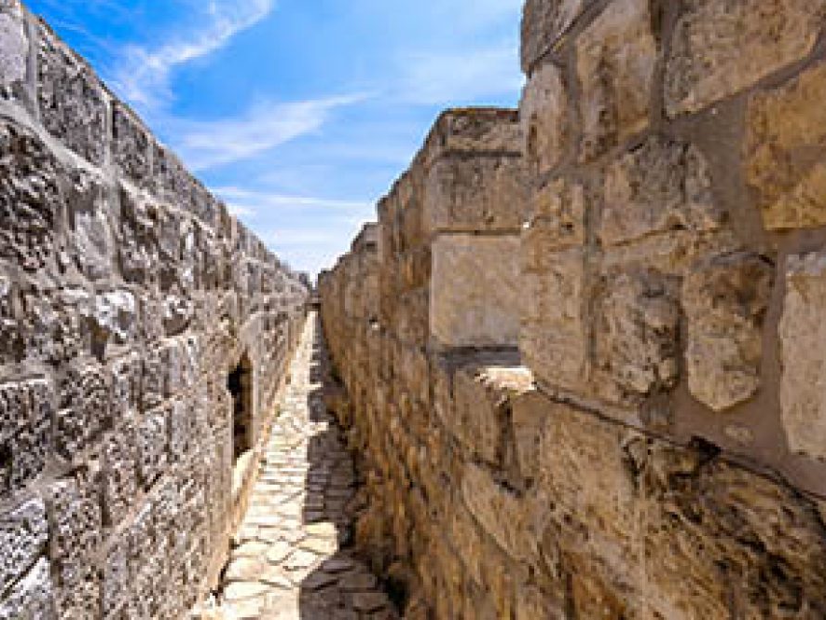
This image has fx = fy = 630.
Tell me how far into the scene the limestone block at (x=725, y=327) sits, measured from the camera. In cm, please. Estimated at 135.9 centimeters.
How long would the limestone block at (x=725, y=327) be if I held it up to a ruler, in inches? About 13.4 inches.
